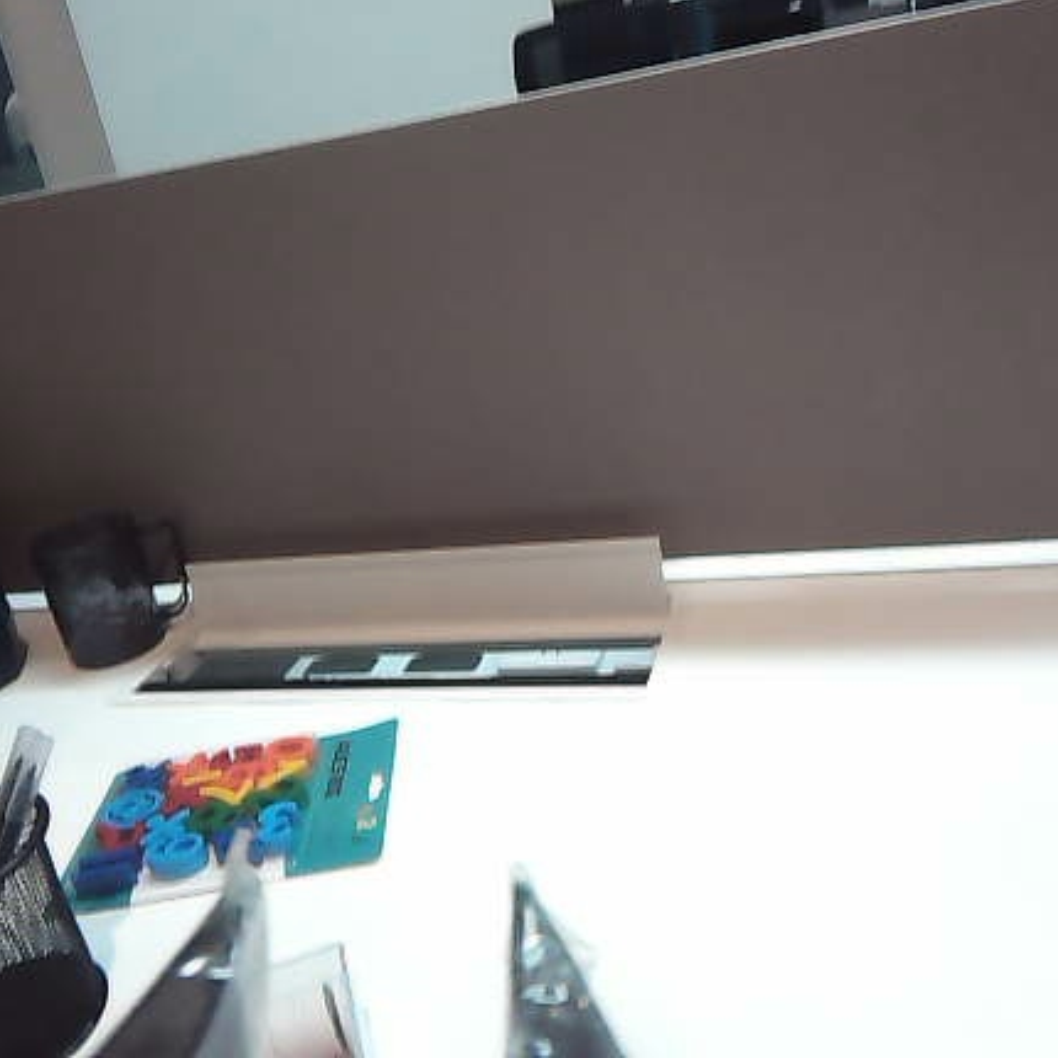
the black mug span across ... 10.2 centimetres
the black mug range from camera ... 82.9 centimetres
